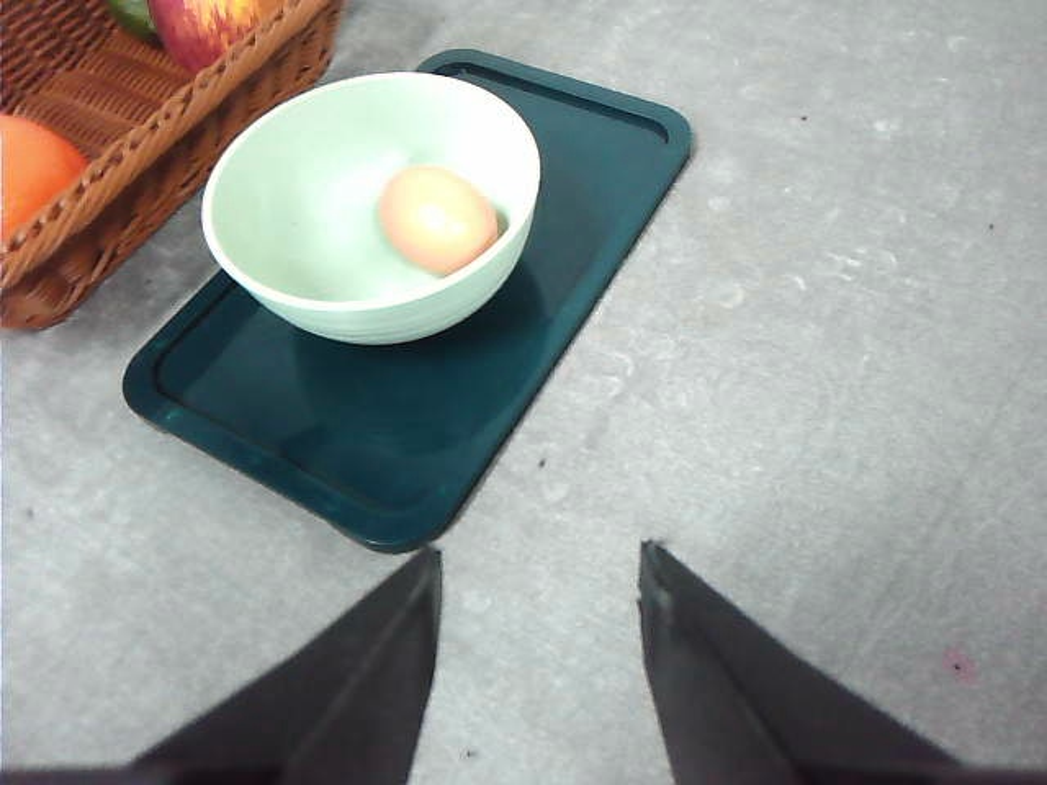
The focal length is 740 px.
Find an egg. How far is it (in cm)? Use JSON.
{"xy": [434, 216], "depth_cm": 30.6}
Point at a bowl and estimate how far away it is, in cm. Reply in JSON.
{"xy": [292, 229], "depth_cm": 33.0}
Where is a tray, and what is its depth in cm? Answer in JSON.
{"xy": [380, 437], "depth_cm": 30.1}
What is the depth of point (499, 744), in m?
0.243
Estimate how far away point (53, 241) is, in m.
0.293
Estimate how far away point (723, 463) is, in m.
0.290
